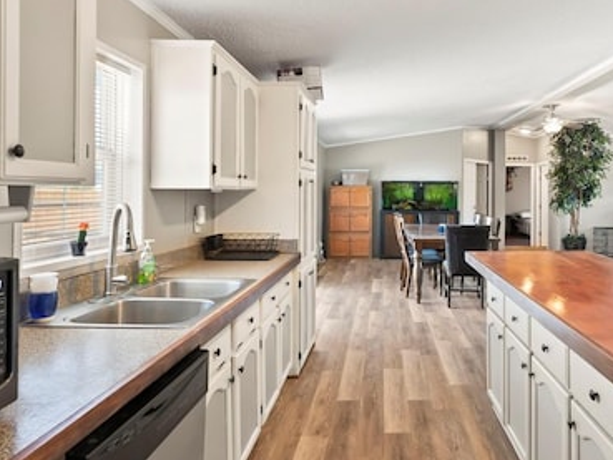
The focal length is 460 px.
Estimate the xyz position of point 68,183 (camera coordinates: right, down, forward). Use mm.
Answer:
(-667, -142, 1489)

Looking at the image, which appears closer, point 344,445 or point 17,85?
point 17,85

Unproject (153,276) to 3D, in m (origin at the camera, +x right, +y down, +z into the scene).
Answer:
(-0.72, 0.22, 2.48)

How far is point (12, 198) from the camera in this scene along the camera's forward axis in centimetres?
163

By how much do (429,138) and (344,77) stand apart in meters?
5.47

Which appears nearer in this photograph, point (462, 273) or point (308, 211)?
point (308, 211)

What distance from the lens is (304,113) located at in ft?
11.7

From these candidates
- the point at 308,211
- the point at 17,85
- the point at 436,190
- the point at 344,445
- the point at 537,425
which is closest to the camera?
the point at 17,85

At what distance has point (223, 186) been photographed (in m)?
2.76

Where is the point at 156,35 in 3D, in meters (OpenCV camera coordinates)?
(-0.81, -1.10, 2.73)

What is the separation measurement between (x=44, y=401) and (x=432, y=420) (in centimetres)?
214

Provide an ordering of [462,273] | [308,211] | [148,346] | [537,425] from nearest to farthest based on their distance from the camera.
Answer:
[148,346] → [537,425] → [308,211] → [462,273]

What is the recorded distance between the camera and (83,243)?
2.19 m

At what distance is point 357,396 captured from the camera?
3.08 metres

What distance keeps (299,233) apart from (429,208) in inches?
251

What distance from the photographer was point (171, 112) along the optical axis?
2.65 meters

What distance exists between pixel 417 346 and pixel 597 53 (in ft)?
9.97

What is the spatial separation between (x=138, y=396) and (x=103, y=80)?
1704 mm

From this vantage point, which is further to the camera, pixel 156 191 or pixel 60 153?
pixel 156 191

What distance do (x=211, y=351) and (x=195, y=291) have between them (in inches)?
27.7

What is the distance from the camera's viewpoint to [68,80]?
145 centimetres

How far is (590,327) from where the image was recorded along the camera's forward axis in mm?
1230

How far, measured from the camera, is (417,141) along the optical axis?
934cm
